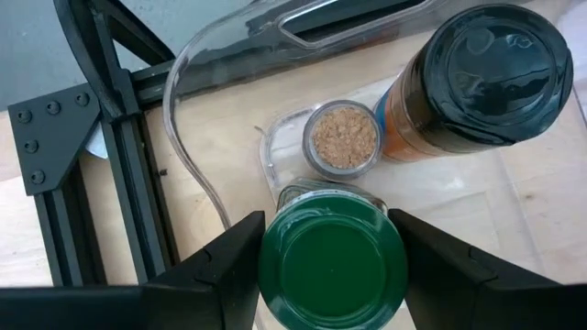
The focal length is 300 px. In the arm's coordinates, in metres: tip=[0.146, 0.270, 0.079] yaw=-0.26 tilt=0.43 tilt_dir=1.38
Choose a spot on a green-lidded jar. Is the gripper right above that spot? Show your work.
Green-lidded jar: at (333, 265)
Going straight down, the gripper lands at: (323, 219)
Offset right in the picture ≈ 0.002 m
Offset up in the picture ≈ -0.010 m
Picture right, in the arm's axes = (cos(yaw), sin(yaw)) = (cos(-0.26), sin(-0.26)) = (0.966, -0.257)
Picture up, in the arm's axes = (-sin(yaw), cos(yaw)) = (0.257, 0.966)
Move = offset right * picture right + offset up * picture up = 0.002 * (0.966, -0.257) + (-0.010) * (0.257, 0.966) = (-0.001, -0.010) m
Target = tip + move = (0.146, 0.270) + (-0.001, -0.010) = (0.145, 0.260) m
Distance to move = sqrt((-0.001)^2 + (-0.010)^2) = 0.010 m
Lined up (within 0.02 m)? 0.010 < 0.02, so yes
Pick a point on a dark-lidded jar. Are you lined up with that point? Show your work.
Dark-lidded jar: at (475, 97)
Going straight down, the gripper lands at: (323, 219)
Offset right in the picture ≈ 0.042 m
Offset up in the picture ≈ 0.037 m
Picture right, in the arm's axes = (cos(yaw), sin(yaw)) = (cos(-0.26), sin(-0.26)) = (0.966, -0.257)
Picture up, in the arm's axes = (-sin(yaw), cos(yaw)) = (0.257, 0.966)
Move = offset right * picture right + offset up * picture up = 0.042 * (0.966, -0.257) + 0.037 * (0.257, 0.966) = (0.050, 0.025) m
Target = tip + move = (0.146, 0.270) + (0.050, 0.025) = (0.196, 0.295) m
Distance to move = sqrt(0.050^2 + 0.025^2) = 0.056 m
Lined up (within 0.02 m)? 0.056 >= 0.02, so no
